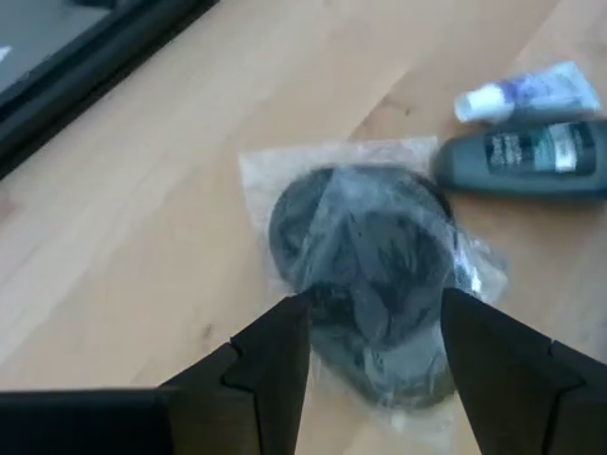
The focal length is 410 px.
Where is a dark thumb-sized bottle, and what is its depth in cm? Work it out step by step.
Pixel: (592, 158)
Edge pixels: (551, 124), (551, 197)
Size in the image = 197 - 124 = 73 px
Physical size ~ 3.6 cm
Distance = focal length * physical size / size in the image = 410 * 3.6 / 73 = 20.2 cm
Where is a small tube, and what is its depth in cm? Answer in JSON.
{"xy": [550, 94], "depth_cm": 23.2}
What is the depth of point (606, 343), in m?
0.21
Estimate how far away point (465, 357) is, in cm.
8.9
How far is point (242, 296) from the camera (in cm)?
19.4
